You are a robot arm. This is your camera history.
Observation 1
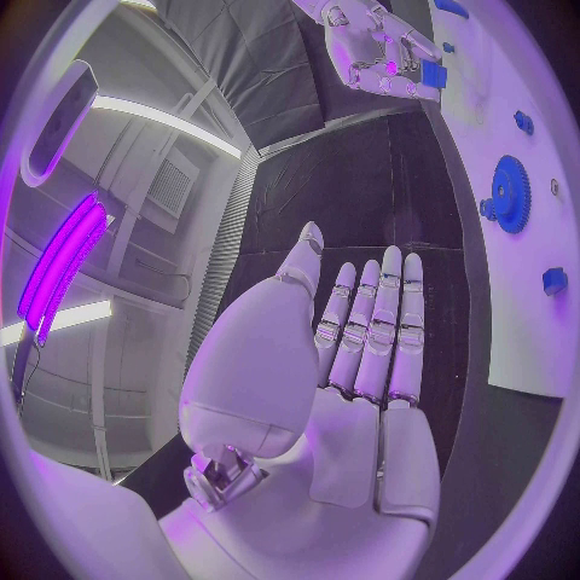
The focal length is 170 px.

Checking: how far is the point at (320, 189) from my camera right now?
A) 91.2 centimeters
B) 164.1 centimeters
A)
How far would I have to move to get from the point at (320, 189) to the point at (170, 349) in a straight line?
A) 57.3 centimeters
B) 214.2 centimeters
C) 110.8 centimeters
B)
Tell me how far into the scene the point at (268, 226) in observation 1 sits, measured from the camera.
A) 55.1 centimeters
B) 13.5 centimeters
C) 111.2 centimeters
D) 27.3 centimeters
C)
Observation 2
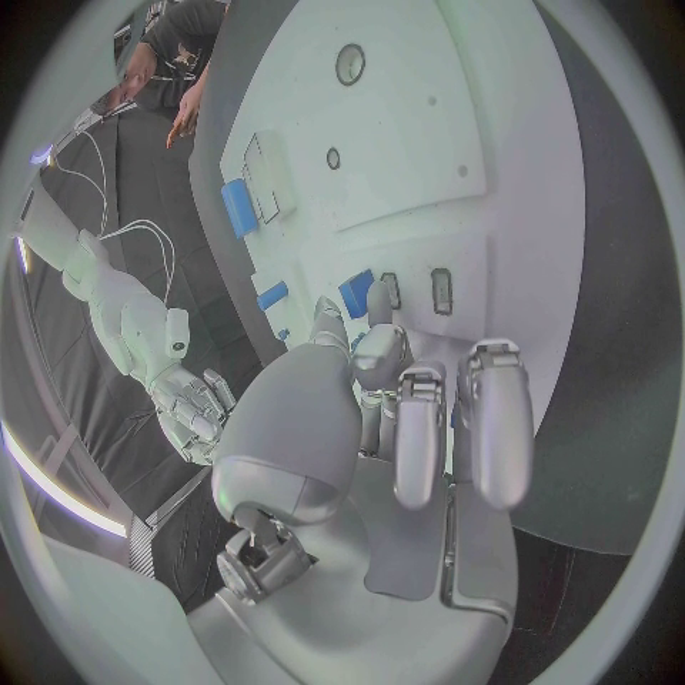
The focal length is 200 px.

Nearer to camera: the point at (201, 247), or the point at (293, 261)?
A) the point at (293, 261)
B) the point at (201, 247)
A)
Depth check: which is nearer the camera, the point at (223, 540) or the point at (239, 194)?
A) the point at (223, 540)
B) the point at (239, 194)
B)
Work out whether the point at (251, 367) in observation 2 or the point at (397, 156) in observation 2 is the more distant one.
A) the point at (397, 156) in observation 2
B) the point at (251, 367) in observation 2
B)
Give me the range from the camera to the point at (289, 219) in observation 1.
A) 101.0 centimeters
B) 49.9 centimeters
A)
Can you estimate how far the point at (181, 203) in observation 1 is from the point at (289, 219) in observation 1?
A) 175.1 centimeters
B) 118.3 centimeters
A)
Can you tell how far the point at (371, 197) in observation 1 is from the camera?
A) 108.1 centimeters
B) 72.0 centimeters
B)
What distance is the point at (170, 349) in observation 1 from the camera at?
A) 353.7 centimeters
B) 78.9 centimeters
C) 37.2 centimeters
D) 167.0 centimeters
D)
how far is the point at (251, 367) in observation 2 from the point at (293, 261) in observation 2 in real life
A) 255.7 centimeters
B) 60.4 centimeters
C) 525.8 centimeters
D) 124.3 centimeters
D)
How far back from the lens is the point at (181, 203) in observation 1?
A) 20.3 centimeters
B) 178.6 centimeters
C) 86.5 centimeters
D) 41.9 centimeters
B)
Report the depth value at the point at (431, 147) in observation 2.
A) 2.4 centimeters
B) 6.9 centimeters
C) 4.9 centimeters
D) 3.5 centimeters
B)
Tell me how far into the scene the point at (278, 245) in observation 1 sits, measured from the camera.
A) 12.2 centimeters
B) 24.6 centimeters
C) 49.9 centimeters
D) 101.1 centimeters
D)
